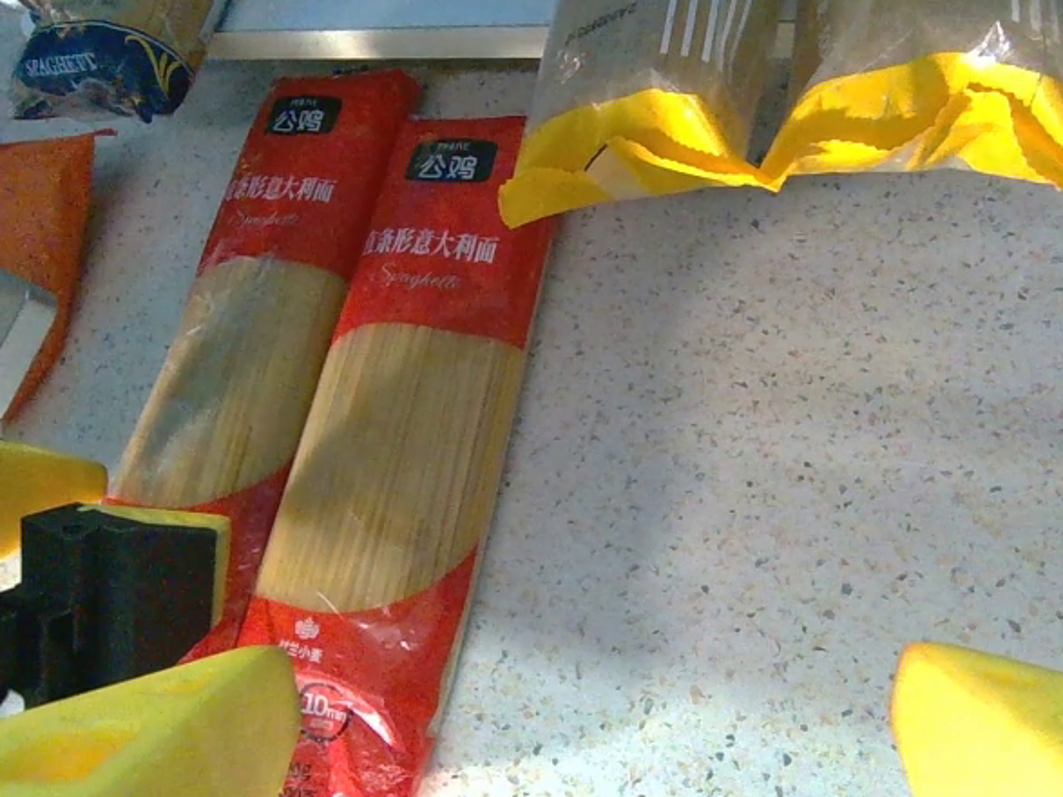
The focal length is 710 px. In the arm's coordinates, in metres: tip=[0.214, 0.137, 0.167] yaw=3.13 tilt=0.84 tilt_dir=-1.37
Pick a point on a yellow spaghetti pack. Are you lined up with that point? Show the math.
Yellow spaghetti pack: at (919, 71)
Where the gripper would land if lowered straight down: (703, 679)
Offset right in the picture ≈ 0.073 m
Offset up in the picture ≈ 0.142 m
Picture right, in the arm's axes = (cos(yaw), sin(yaw)) = (cos(3.13), sin(3.13)) = (-1.000, 0.012)
Picture up, in the arm's axes = (-sin(yaw), cos(yaw)) = (-0.012, -1.000)
Move = offset right × picture right + offset up × picture up = 0.073 × (-1.000, 0.012) + 0.142 × (-0.012, -1.000) = (-0.075, -0.141) m
New position = tip + move = (0.214, 0.137) + (-0.075, -0.141) = (0.139, -0.004) m
Distance to move = √((-0.075)² + (-0.141)²) = 0.160 m
Lined up (within 0.02 m)? 0.160 ≥ 0.02, so no
